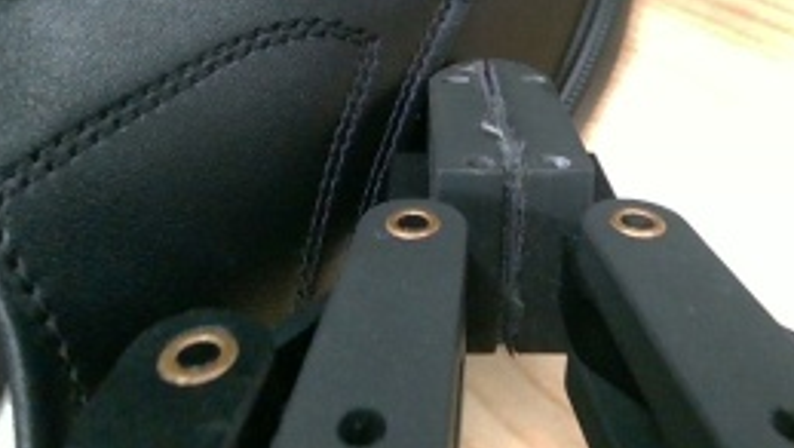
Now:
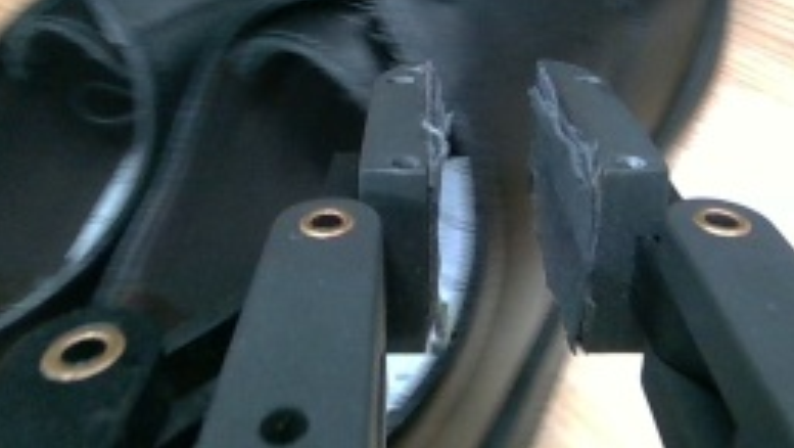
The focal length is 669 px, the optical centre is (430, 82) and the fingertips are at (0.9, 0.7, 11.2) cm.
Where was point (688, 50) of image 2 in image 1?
[571, 21]
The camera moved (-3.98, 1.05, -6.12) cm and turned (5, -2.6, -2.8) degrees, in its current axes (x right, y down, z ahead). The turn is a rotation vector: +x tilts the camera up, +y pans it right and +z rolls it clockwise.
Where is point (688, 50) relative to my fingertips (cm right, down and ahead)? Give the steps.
Match in image 1: (571, 21)
Lens distortion: small
With the camera's turn undone = (571, 21) rotated by (-5, 2.6, 2.8) degrees = (604, 87)
Shift in x = 604 - 688 = -84 px
Pixels from centre = 604 - 430 = 174 px
Depth = (focal length * move right - pixels from centre * move ahead) / shift = (669 * (-3.98) - 174 * (-6.12)) / (-84) = (-2662.62 - (-1064.88)) / (-84) = -1597.74 / (-84) = 19.0 cm
Right of the camera = (x - centre x) * depth / focal length = (688 - 430) * 19.0 / 669 = 7.3 cm
Down from the camera = (y - centre y) * depth / focal length = (50 - 82) * 19.0 / 669 = -0.9 cm
From the fingertips = (right, down, depth) - fingertips = (7.3, -0.9, 19.0) - (0.9, 0.7, 11.2) = (6.4, -1.6, 7.8) cm
Would closing now pinch that exact spot? no
